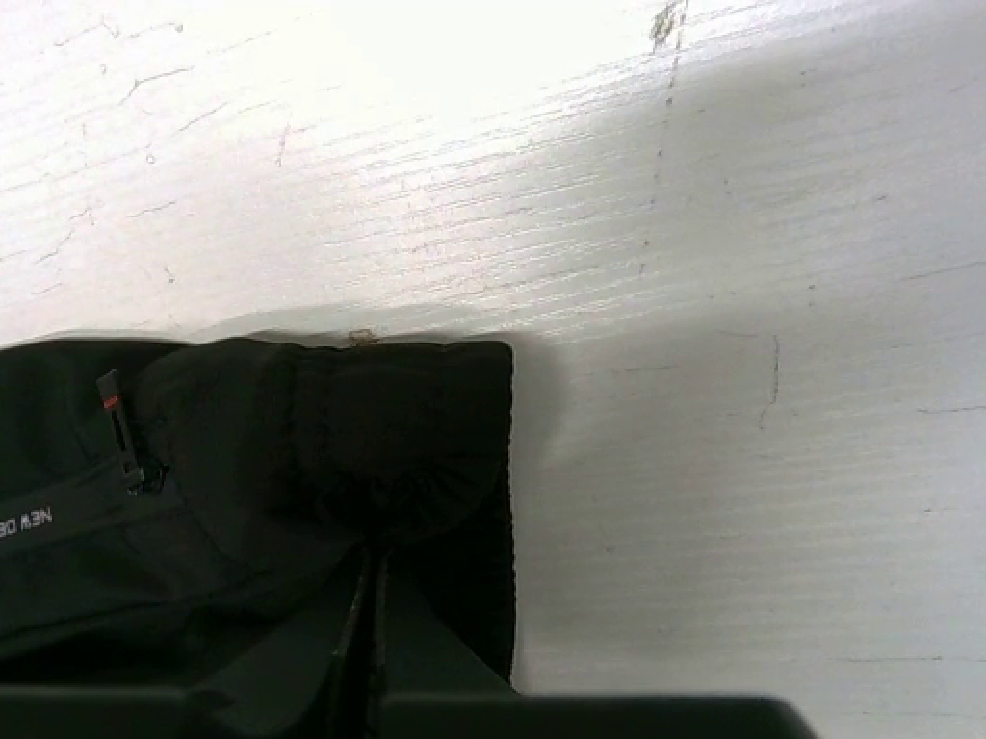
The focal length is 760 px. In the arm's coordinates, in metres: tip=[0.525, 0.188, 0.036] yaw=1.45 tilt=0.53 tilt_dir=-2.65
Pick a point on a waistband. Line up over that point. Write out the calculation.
Waistband: pixel (370, 414)
Spot straight below the gripper: (402, 521)
Error right in the picture ≈ -0.002 m
Error up in the picture ≈ 0.028 m
Picture right, in the arm's axes = (cos(yaw), sin(yaw)) = (cos(1.45), sin(1.45)) = (0.121, 0.993)
Picture up, in the arm's axes = (-sin(yaw), cos(yaw)) = (-0.993, 0.121)
Move = error right * picture right + error up * picture up = -0.002 * (0.121, 0.993) + 0.028 * (-0.993, 0.121) = (-0.028, 0.001) m
Goal = tip + move = (0.525, 0.188) + (-0.028, 0.001) = (0.497, 0.189) m
Length of the move = sqrt((-0.028)^2 + 0.001^2) = 0.028 m
Already lined up (within 0.02 m)? 0.028 >= 0.02, so no
